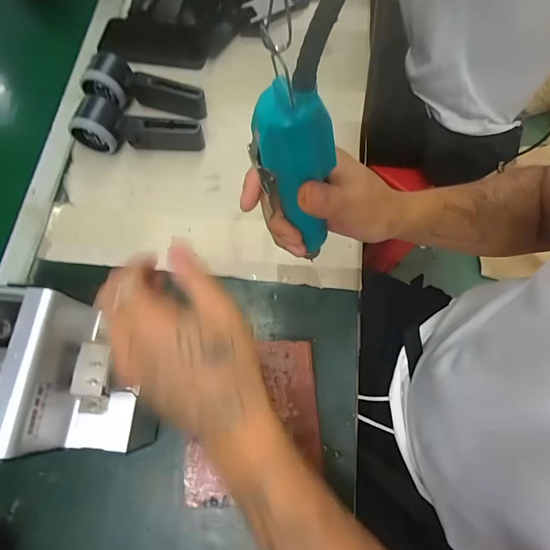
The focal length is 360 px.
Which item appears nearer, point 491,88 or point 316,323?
point 316,323

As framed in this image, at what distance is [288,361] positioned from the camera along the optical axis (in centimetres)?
36.8

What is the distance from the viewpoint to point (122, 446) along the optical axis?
0.309 metres

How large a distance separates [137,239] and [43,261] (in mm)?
116

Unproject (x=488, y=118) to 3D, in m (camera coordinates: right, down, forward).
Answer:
(0.376, -0.276, 0.625)

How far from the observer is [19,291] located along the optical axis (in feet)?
0.937

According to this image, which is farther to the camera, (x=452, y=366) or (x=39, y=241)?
(x=39, y=241)

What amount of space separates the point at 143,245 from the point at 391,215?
0.315 m

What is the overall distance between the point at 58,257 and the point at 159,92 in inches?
10.22

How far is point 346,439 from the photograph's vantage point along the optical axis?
1.254 ft

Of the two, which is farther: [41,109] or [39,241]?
[41,109]

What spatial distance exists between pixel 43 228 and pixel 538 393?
21.63 inches

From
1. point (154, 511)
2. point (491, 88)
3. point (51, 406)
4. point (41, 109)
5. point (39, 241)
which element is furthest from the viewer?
point (41, 109)

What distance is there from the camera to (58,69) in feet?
3.260

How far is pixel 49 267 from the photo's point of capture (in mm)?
443

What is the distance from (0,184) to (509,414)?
1374mm

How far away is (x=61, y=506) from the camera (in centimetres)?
36.7

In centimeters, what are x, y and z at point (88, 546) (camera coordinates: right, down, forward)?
(-18.6, 27.2, 35.6)

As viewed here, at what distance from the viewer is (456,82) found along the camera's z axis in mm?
574

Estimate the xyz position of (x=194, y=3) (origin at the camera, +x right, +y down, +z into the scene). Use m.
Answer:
(-0.131, -0.441, 0.579)

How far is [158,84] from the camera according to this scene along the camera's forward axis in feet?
1.603

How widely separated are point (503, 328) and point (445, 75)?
0.448 m

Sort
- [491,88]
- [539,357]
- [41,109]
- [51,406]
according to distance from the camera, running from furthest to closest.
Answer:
[41,109] → [491,88] → [51,406] → [539,357]
